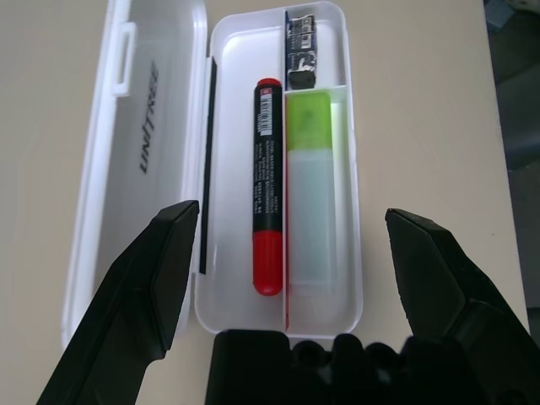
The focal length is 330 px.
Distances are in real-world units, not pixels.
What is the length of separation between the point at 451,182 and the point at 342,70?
94 millimetres

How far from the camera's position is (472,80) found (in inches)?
7.53

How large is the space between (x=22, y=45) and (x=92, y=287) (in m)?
0.276

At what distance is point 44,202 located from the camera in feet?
0.766

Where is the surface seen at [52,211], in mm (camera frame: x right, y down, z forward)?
(-151, 6, 230)

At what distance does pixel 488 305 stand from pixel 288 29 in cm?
19.6

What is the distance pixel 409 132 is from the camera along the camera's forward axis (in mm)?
192

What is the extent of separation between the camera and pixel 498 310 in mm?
72

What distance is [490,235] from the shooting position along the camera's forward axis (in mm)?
168

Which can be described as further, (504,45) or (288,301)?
(504,45)

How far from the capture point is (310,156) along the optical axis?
7.38 inches

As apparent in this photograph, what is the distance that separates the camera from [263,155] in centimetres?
19.0

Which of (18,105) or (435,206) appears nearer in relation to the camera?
(435,206)

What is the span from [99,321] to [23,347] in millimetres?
195

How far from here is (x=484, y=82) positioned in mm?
189

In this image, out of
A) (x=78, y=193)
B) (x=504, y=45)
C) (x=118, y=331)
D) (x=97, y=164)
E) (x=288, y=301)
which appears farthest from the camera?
(x=504, y=45)

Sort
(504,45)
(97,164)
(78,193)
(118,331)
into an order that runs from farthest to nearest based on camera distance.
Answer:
1. (504,45)
2. (78,193)
3. (97,164)
4. (118,331)

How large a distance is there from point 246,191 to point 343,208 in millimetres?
57

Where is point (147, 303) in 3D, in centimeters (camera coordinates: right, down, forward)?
(-2.9, 2.4, 8.0)

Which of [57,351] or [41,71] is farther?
[41,71]

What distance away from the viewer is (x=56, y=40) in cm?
27.0

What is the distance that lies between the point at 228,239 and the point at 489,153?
0.151 meters

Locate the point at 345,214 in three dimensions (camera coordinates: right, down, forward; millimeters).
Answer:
(42, 7, 185)
